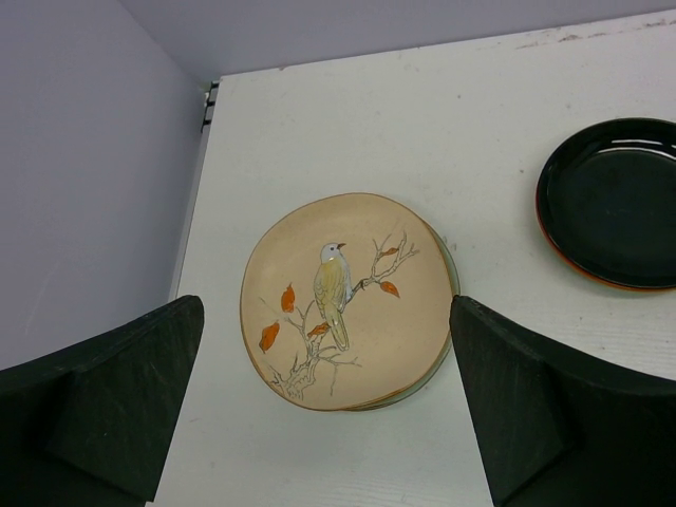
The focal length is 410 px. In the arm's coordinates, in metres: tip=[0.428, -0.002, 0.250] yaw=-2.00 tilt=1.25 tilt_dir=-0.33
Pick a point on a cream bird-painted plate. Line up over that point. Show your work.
Cream bird-painted plate: pixel (351, 285)
Going straight down, the gripper lands at: (409, 364)
Offset right in the image ≈ -0.052 m
Offset up in the image ≈ 0.075 m
Image right, in the arm's axes = (cos(yaw), sin(yaw)) = (cos(-2.00), sin(-2.00)) = (-0.416, -0.909)
Image up, in the arm's axes = (-sin(yaw), cos(yaw)) = (0.909, -0.416)
Move = offset right × image right + offset up × image up = -0.052 × (-0.416, -0.909) + 0.075 × (0.909, -0.416) = (0.090, 0.016) m
New position = tip + move = (0.428, -0.002) + (0.090, 0.016) = (0.518, 0.014) m
Length of the move = √(0.090² + 0.016²) = 0.091 m
Lined up to begin with (within 0.02 m)? 0.091 ≥ 0.02, so no
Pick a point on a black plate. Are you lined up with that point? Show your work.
Black plate: pixel (606, 185)
Going straight down, the gripper lands at: (409, 364)
Offset right in the image ≈ 0.176 m
Offset up in the image ≈ 0.143 m
Image right, in the arm's axes = (cos(yaw), sin(yaw)) = (cos(-2.00), sin(-2.00)) = (-0.416, -0.909)
Image up, in the arm's axes = (-sin(yaw), cos(yaw)) = (0.909, -0.416)
Move = offset right × image right + offset up × image up = 0.176 × (-0.416, -0.909) + 0.143 × (0.909, -0.416) = (0.057, -0.219) m
New position = tip + move = (0.428, -0.002) + (0.057, -0.219) = (0.485, -0.221) m
Length of the move = √(0.057² + (-0.219)²) = 0.226 m
Lined up (within 0.02 m)? 0.226 ≥ 0.02, so no
